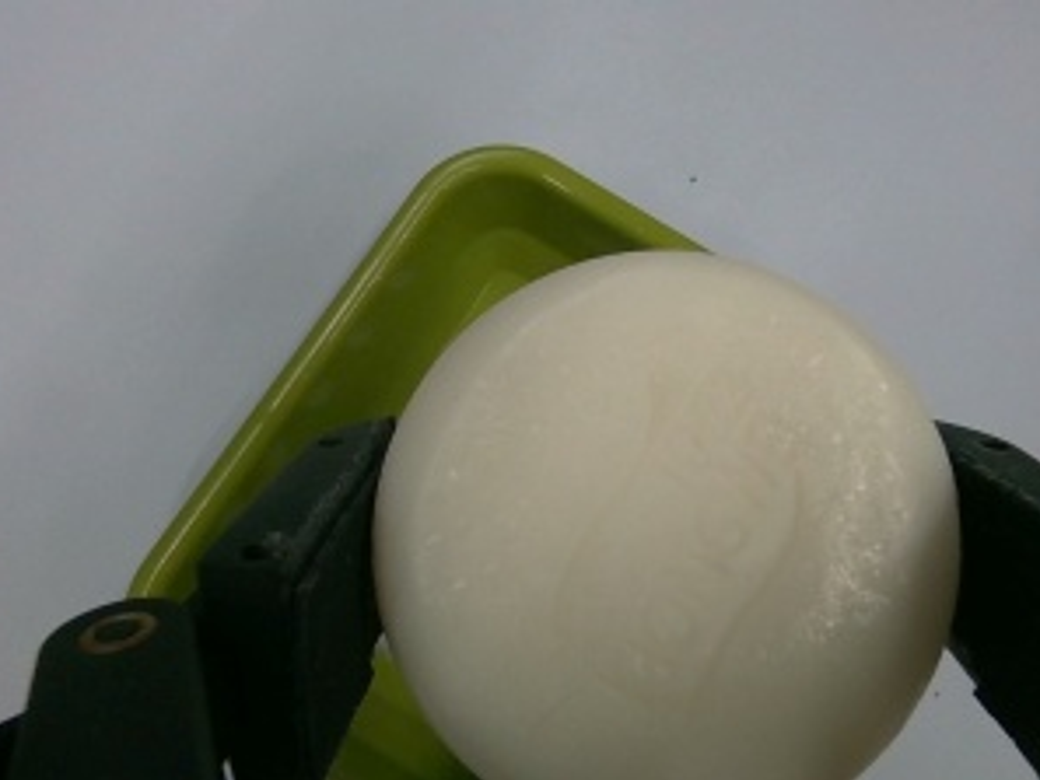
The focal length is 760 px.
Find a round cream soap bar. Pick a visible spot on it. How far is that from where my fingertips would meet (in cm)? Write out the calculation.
Where the fingertips would meet: at (649, 470), depth ≈ 11.4 cm
Round cream soap bar: at (663, 519), depth ≈ 7.5 cm
Forward = object depth - fingertip depth = 7.5 - 11.4 = -3.9 cm
Right of the fingertips ≈ -0.2 cm
Down from the fingertips ≈ 0.2 cm
Total distance = sqrt(forward^2 + right^2 + down^2) = sqrt((-3.9)^2 + (-0.2)^2 + 0.2^2) = 3.9 cm
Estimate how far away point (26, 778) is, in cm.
5.0
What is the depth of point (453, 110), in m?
0.201
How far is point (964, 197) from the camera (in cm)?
20.6
